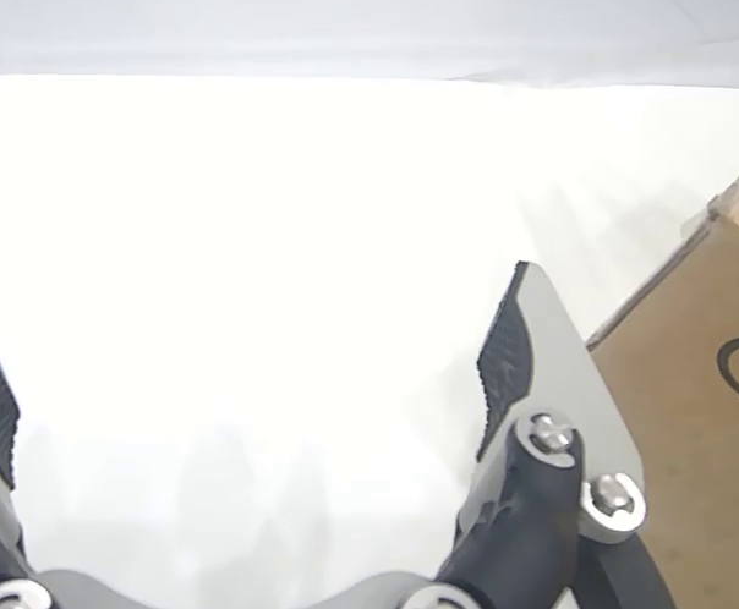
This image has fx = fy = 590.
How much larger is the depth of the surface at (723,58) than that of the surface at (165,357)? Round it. 1.42 m.
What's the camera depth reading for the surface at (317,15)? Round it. 1.52 m.
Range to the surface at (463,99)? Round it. 0.40 m.
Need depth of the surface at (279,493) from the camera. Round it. 0.25 m.
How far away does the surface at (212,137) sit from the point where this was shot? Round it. 0.35 m.
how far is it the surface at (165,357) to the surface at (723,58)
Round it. 1.88 m.
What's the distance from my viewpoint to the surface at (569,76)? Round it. 1.52 m.
